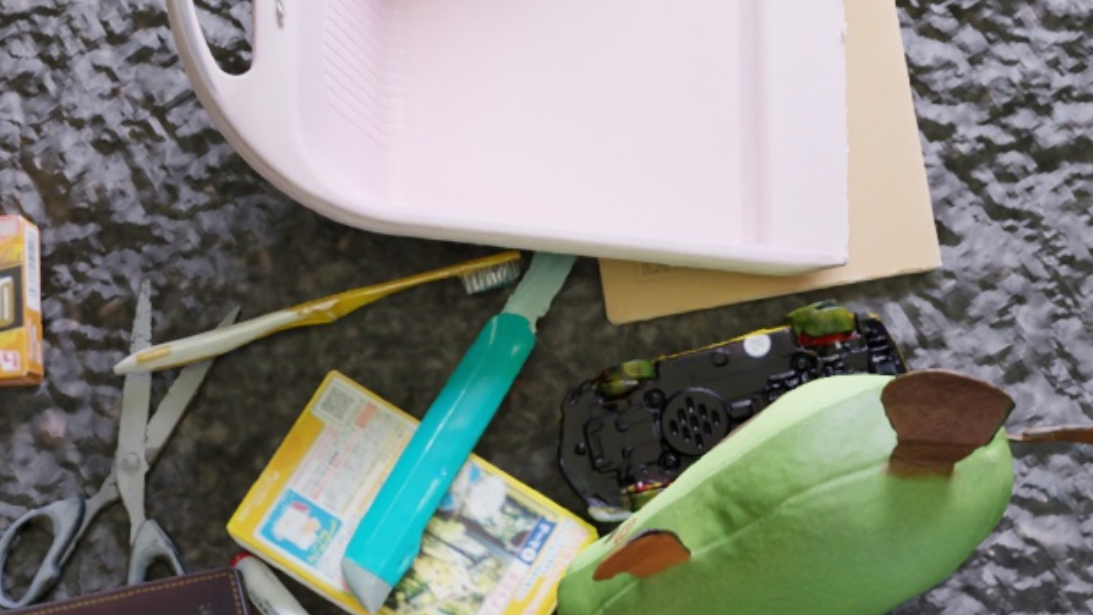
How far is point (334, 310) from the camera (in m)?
0.72
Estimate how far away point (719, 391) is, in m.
0.68
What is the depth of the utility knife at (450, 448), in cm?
69.9
